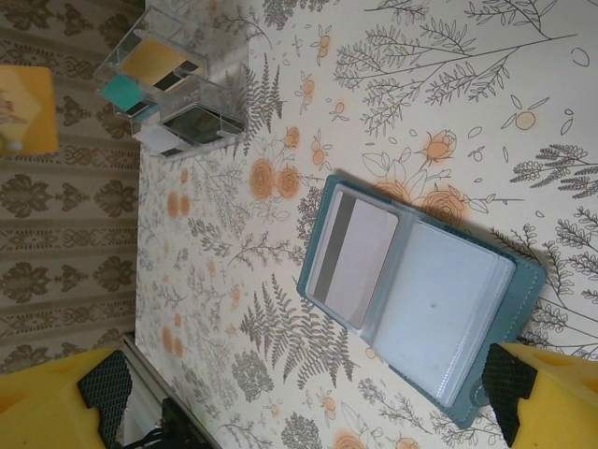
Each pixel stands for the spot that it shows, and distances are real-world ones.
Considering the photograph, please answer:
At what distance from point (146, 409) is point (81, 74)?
1.881 feet

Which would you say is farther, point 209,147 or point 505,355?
point 209,147

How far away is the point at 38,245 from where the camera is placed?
0.59 m

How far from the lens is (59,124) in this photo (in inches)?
23.10

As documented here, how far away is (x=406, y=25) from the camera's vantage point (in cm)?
23.6

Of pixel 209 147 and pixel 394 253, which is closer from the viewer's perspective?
pixel 394 253

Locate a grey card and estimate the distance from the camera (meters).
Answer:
[350,267], 0.263 meters

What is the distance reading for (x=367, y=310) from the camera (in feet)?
0.83

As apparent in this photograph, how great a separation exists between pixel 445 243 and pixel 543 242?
4.8cm

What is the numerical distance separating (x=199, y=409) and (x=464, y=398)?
0.38 metres

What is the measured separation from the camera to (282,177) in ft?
1.09

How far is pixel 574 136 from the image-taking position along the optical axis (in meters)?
0.17

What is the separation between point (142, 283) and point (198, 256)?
0.22 meters

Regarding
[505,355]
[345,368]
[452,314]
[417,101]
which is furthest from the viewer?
[345,368]

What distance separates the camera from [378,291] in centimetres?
24.5

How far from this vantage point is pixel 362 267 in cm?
25.5

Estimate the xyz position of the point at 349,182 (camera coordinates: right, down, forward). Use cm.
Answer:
(3.5, -3.0, 26.7)

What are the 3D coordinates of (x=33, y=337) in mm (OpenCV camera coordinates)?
(-452, 190, 607)
